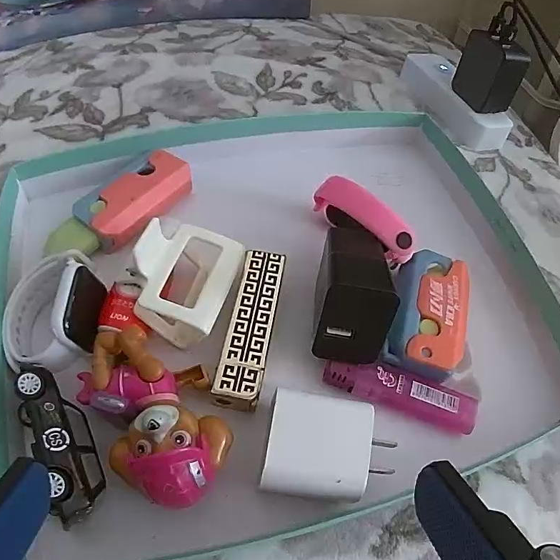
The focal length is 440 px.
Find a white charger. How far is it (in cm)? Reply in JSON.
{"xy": [314, 455], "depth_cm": 15.9}
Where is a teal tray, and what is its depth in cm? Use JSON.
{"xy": [543, 287], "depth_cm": 20.3}
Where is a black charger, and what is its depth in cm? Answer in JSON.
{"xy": [353, 305], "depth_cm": 17.1}
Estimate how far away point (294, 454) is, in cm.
15.9
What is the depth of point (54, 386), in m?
0.17
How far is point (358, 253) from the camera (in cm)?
18.3
